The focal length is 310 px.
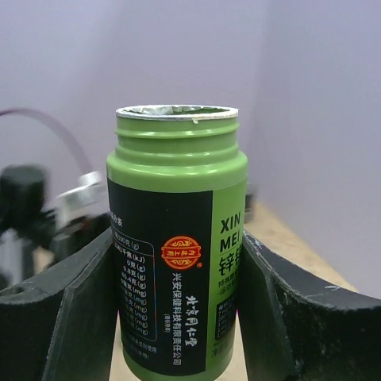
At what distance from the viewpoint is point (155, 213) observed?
9.4 centimetres

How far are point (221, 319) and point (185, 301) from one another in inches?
0.74

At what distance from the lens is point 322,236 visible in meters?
0.82

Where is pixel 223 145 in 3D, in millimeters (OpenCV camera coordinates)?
(10, -14, 95)

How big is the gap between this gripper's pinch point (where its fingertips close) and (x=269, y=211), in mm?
895

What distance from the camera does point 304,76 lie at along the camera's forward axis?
754mm

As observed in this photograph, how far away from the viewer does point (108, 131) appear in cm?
83.1

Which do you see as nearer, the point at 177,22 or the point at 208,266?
the point at 208,266

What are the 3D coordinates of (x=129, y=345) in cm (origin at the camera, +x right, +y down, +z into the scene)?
(-2.3, 6.0, 11.8)

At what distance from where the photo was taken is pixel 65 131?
781mm

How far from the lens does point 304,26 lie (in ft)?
2.36

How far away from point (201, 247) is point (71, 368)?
1.89 inches

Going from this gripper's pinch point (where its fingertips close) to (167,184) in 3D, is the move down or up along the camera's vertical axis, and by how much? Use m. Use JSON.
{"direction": "up", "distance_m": 0.022}

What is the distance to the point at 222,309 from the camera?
0.11 metres

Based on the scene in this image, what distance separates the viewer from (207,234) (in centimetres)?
9.8

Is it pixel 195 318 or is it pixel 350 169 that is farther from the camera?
pixel 350 169

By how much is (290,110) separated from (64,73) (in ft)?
1.86

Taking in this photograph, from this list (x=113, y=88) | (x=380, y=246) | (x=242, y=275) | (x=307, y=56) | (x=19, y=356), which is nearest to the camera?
(x=19, y=356)

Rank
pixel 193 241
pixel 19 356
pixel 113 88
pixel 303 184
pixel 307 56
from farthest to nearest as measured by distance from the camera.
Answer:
pixel 303 184, pixel 113 88, pixel 307 56, pixel 193 241, pixel 19 356

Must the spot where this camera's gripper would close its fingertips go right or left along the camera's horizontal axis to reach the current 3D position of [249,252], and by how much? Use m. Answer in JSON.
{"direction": "right", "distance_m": 0.026}

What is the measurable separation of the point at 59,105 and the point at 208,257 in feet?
2.48

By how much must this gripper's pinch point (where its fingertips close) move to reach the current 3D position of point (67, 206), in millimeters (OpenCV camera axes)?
(-172, 3, 297)

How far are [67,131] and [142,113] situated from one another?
2.453 ft

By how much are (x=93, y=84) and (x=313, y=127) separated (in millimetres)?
546

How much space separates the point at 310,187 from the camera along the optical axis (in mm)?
818

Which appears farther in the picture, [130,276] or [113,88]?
[113,88]

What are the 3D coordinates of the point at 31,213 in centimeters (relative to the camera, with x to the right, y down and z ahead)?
(-24.1, 3.4, 46.6)
